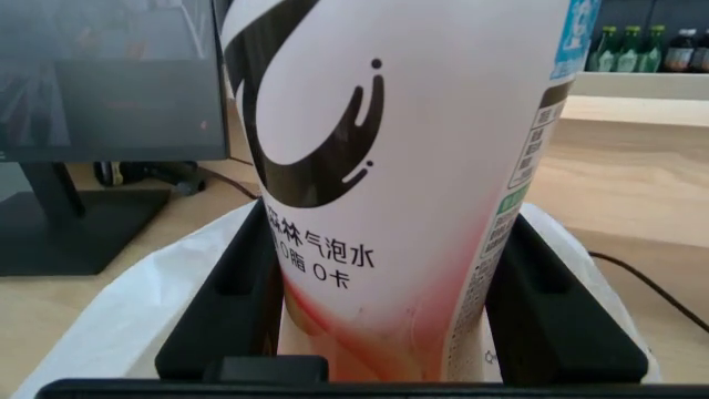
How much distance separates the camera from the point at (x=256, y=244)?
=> 9.5 cm
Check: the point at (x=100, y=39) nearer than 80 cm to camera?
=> yes
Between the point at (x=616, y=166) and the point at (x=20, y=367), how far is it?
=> 56.1 cm
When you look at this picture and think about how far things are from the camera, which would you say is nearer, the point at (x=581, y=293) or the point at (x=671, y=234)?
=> the point at (x=581, y=293)
